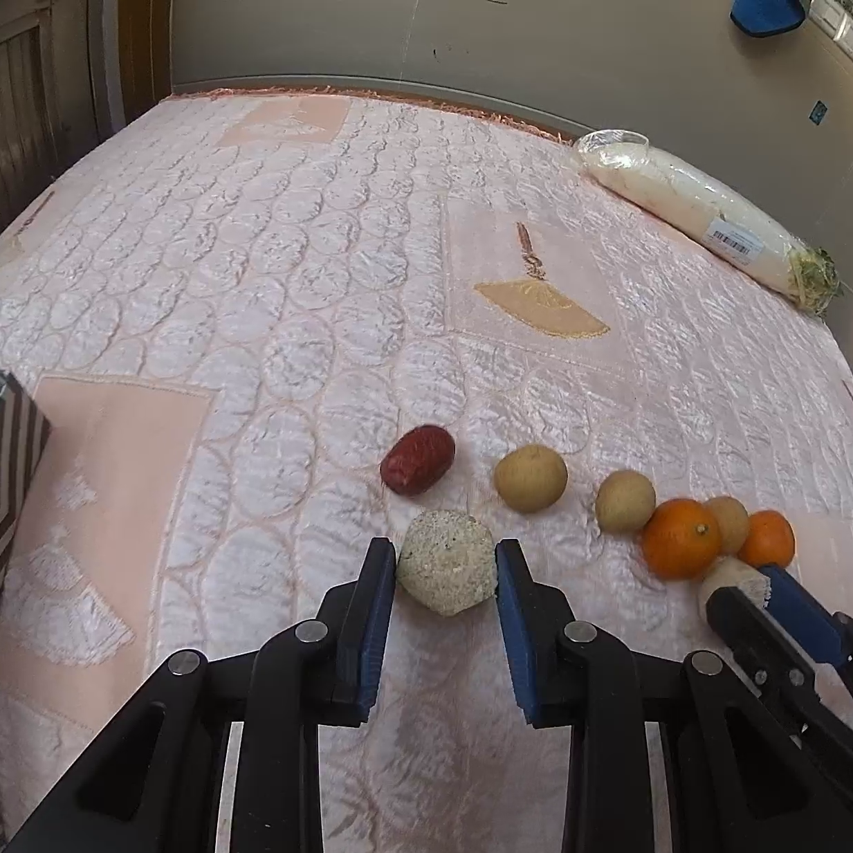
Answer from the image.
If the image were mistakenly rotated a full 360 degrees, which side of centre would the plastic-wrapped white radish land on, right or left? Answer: right
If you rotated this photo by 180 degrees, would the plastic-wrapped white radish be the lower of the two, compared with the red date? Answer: yes
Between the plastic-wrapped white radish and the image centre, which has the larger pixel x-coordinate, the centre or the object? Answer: the object
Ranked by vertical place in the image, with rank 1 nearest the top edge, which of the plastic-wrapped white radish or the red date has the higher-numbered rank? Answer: the red date
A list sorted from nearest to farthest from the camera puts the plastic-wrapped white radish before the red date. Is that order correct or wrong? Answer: wrong
